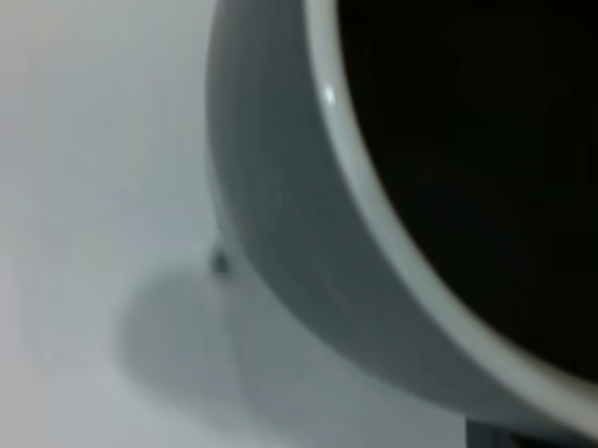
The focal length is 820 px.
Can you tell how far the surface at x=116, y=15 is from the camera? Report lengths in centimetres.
The range from the camera to the surface at x=116, y=15 is 18.2 centimetres.

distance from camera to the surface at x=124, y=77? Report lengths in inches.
Looking through the camera, the surface at x=124, y=77 is about 7.1 inches away.

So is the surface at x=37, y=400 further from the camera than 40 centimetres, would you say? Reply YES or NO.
NO

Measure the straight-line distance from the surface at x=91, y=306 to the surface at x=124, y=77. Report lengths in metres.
The surface at x=91, y=306 and the surface at x=124, y=77 sit about 0.050 metres from each other.

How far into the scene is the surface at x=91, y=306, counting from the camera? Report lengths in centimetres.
The distance from the camera to the surface at x=91, y=306 is 17.0 centimetres.

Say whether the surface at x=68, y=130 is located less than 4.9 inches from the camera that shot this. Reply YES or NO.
NO

